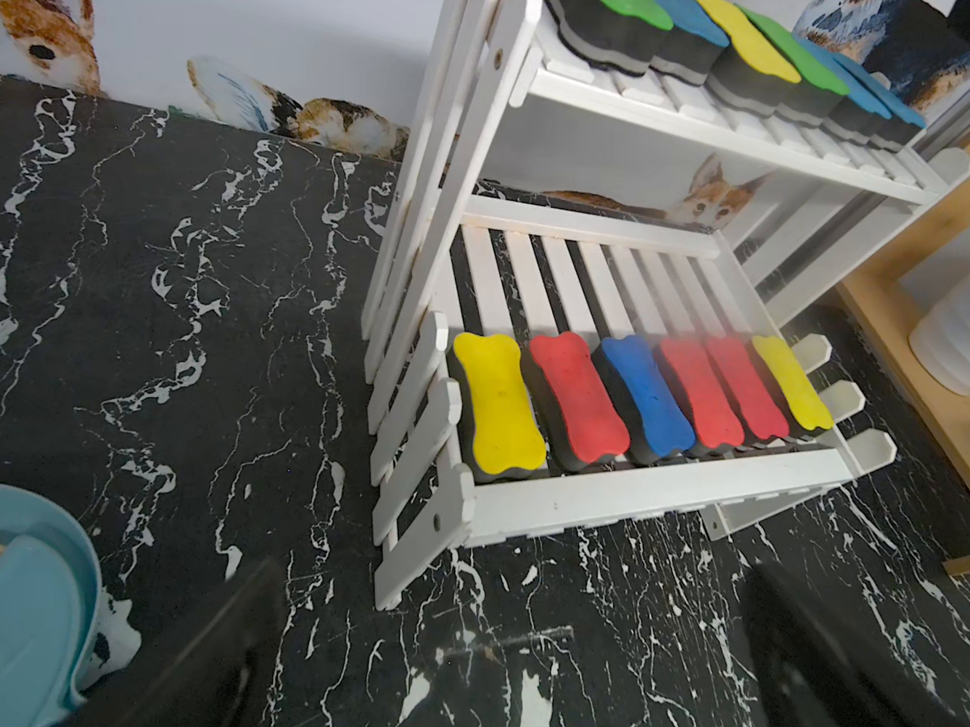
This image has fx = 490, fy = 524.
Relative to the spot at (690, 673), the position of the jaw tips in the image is higher.
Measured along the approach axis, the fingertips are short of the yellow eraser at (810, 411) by 8.0 inches.
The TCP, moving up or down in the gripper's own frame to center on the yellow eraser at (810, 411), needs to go 4.6 inches down.
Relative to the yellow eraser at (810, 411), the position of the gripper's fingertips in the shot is lower.
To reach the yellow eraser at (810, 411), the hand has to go right.
